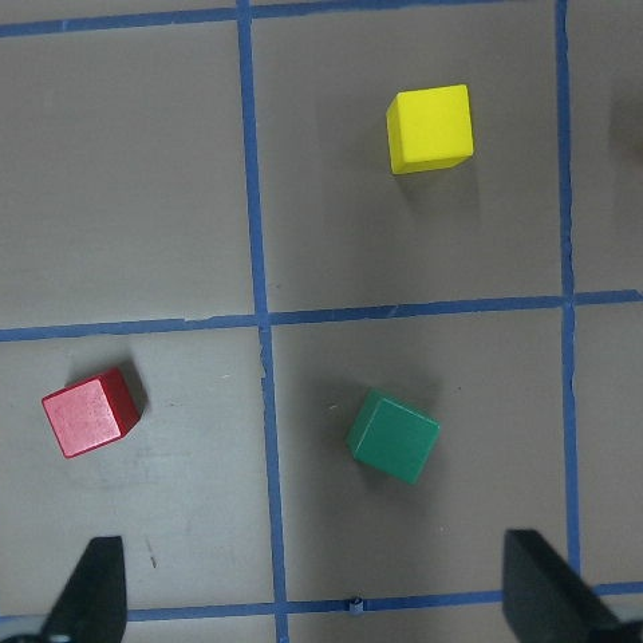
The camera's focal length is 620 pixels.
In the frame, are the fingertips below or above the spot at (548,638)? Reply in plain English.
The fingertips appear above the spot at (548,638) in the frame.

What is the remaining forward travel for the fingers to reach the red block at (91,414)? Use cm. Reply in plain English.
29.0 centimeters in the pointing direction.

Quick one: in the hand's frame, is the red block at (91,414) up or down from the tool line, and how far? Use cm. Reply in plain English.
Shift 4.0 centimeters down.

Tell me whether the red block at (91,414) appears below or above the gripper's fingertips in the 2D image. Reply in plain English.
In the 2D image, the red block at (91,414) is above the gripper's fingertips.

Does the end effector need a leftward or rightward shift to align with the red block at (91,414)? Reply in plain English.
For the red block at (91,414), it's left.

